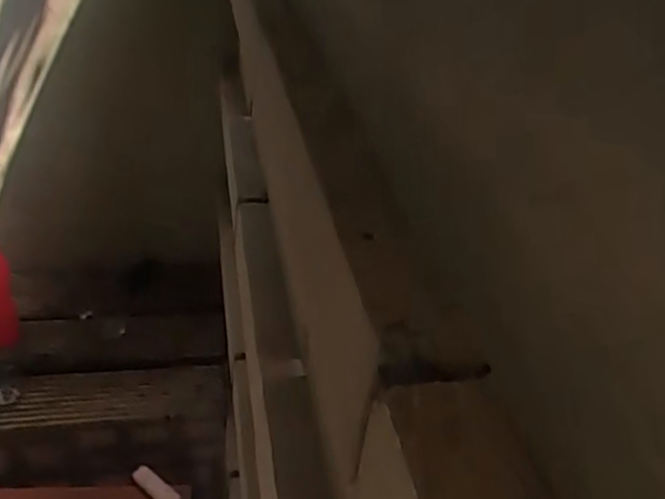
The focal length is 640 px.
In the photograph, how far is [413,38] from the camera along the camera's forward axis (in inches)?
18.61

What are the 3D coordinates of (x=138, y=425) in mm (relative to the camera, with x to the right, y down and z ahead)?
(-357, 325, 1184)

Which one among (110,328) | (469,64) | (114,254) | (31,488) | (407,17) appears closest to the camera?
(407,17)

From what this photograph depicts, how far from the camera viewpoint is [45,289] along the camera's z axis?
4.551 ft

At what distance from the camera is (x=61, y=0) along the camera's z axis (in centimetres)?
112.0

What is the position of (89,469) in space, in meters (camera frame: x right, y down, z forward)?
(-0.441, 0.399, 1.168)

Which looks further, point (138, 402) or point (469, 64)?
point (138, 402)

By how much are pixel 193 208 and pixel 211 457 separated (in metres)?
0.532

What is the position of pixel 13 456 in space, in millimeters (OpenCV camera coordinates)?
(-572, 370, 1151)

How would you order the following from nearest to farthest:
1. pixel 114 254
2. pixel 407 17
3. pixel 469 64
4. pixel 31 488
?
pixel 407 17 → pixel 469 64 → pixel 31 488 → pixel 114 254

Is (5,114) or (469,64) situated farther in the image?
(5,114)

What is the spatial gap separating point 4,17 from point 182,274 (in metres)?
0.631

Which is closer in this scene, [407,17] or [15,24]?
[407,17]

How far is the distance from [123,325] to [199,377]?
198 mm

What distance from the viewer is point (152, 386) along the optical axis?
1.228 metres

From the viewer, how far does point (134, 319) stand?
1361 millimetres

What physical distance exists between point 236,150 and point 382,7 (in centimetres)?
69.5

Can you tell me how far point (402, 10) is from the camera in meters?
0.411

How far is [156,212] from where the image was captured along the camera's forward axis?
149.4cm

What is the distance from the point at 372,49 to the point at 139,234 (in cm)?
111.2

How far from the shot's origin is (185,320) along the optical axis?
145.1 cm

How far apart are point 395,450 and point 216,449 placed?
3.798ft

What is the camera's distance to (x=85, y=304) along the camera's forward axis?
136.5cm
